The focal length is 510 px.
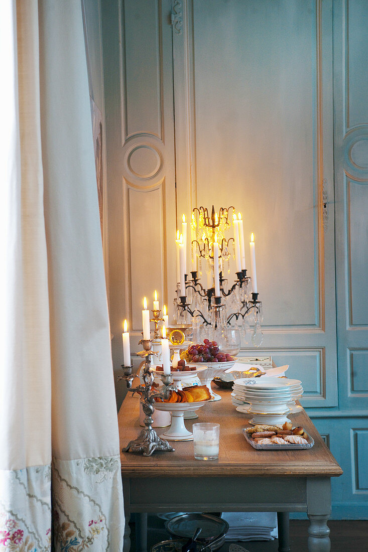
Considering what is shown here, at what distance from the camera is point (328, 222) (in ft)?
10.8

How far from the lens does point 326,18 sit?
3.25m

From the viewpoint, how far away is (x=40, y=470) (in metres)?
1.08

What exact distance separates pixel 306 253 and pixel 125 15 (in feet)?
6.39

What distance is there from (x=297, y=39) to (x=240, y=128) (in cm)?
68

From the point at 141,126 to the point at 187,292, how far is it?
1177 mm

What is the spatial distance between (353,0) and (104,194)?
2.03 meters

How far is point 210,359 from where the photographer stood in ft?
6.74

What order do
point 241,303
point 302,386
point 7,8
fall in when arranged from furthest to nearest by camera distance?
point 302,386, point 241,303, point 7,8

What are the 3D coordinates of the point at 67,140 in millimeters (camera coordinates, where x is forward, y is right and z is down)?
(1172, -270, -315)

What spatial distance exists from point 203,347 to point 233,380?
0.44 meters

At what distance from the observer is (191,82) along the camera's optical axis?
3291 mm

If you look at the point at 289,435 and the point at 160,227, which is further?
the point at 160,227

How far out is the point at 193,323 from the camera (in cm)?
265

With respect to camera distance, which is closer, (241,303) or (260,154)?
(241,303)

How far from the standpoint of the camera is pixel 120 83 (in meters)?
3.28

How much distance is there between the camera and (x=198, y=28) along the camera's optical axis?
3.28m

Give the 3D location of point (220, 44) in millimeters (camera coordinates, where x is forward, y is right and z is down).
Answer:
(3281, 238, -1504)

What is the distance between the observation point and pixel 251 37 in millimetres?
3285

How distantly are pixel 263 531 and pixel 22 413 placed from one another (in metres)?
2.23

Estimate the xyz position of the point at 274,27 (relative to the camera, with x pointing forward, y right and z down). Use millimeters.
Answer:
(3281, 587, -1611)

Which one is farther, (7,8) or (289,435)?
(289,435)

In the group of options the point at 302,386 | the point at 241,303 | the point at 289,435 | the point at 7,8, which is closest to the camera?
the point at 7,8
